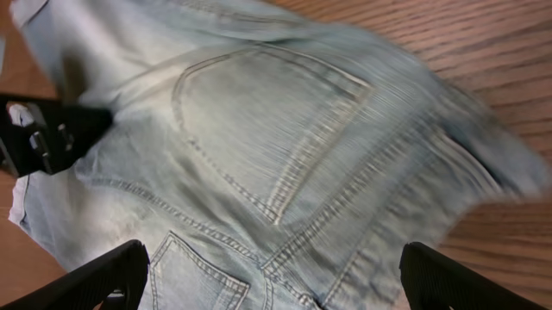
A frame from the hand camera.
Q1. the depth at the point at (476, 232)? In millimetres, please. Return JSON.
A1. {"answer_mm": 172}

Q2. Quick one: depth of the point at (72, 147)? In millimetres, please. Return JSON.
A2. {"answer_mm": 277}

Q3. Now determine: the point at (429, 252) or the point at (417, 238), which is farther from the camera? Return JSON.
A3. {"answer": "point at (417, 238)"}

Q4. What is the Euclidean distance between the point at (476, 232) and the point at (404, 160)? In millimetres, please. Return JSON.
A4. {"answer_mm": 60}

